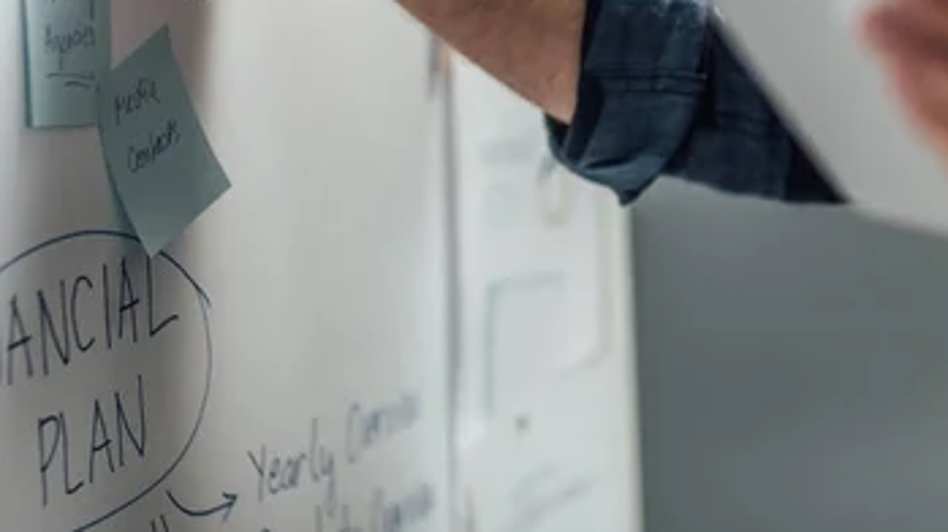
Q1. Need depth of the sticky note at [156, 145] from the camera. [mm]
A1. 1068 mm

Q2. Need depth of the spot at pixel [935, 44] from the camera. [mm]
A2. 787 mm

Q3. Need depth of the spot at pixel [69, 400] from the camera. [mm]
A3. 1017 mm

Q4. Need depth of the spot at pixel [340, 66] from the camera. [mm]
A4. 1236 mm

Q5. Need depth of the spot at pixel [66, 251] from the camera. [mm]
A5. 1017 mm

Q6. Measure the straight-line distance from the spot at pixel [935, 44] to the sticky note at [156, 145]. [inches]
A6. 15.2 in

